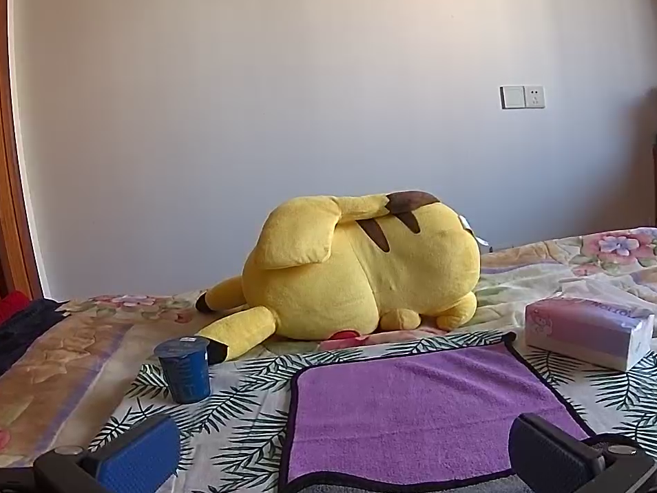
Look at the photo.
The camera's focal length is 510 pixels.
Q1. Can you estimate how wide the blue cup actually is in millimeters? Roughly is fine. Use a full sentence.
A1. To fit around the blue cup, the fingers should spread 58 millimeters.

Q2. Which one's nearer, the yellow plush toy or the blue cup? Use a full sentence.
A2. Between the blue cup and the yellow plush toy, the nearer to the camera turns out to be the blue cup.

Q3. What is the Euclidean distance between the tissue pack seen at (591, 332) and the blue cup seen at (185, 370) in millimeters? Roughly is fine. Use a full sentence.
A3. The tissue pack and the blue cup are 486 millimeters apart.

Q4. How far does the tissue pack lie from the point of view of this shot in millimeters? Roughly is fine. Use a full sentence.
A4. From the look of it, the tissue pack is 570 millimeters from the camera.

